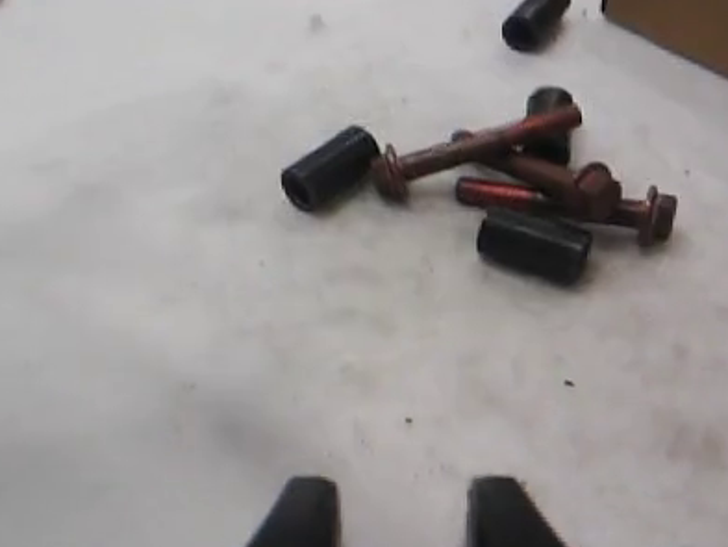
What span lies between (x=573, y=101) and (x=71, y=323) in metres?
0.206

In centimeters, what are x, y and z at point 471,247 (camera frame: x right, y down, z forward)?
(3.6, -0.9, 30.3)

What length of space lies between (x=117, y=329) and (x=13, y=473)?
2.11 inches

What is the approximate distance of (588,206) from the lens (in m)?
0.285

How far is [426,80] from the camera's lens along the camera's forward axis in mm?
372

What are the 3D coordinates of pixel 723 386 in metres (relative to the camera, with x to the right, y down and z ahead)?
(0.104, 0.033, 0.260)

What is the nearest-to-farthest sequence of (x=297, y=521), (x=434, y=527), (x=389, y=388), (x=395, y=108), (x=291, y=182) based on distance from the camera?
(x=297, y=521)
(x=434, y=527)
(x=389, y=388)
(x=291, y=182)
(x=395, y=108)

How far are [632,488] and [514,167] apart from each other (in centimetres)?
12.1

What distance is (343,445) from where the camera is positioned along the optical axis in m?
0.250

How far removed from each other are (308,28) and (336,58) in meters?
0.027

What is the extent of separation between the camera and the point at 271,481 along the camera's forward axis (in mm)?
242

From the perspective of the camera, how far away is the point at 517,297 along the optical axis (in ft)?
0.940

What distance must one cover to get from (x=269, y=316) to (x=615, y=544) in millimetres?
122

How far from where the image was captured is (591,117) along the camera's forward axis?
351 millimetres

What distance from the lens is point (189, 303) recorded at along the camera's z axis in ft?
0.946

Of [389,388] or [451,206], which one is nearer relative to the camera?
[389,388]

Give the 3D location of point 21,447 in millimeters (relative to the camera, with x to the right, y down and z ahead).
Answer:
(-93, 48, 252)

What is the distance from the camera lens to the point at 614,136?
34.3 centimetres

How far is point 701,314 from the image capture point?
0.279m

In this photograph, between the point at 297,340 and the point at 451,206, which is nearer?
the point at 297,340

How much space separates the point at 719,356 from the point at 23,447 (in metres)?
0.201

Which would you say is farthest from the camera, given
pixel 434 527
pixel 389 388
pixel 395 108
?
pixel 395 108

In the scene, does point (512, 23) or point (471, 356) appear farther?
point (512, 23)
